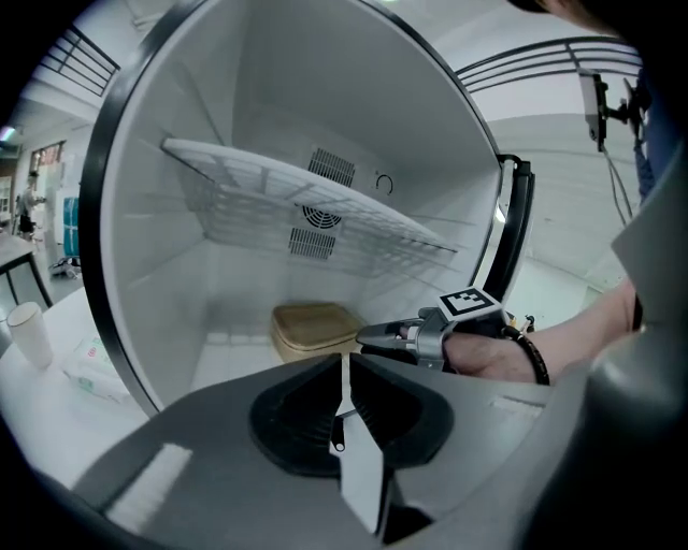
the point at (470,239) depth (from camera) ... 21.7 cm
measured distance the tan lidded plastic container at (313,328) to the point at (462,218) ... 30.9 cm
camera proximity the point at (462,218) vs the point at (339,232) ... the point at (462,218)
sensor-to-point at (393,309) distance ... 33.6 cm
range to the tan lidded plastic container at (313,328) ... 25.6 cm
